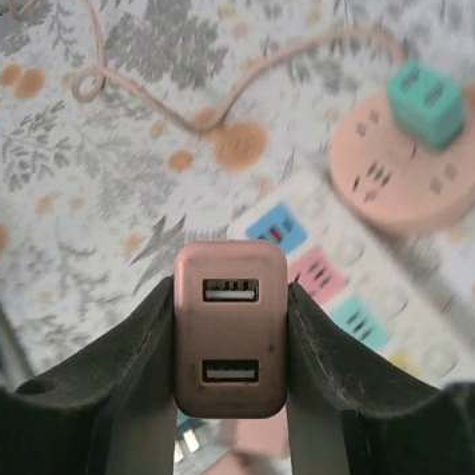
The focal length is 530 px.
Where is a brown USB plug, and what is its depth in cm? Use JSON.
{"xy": [230, 280], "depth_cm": 12.0}
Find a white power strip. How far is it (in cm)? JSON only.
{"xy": [339, 260], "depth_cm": 33.4}
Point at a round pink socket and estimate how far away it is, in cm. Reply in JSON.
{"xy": [407, 187], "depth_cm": 33.5}
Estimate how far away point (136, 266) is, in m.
0.43
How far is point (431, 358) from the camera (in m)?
0.29
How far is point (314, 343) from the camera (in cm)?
9.6
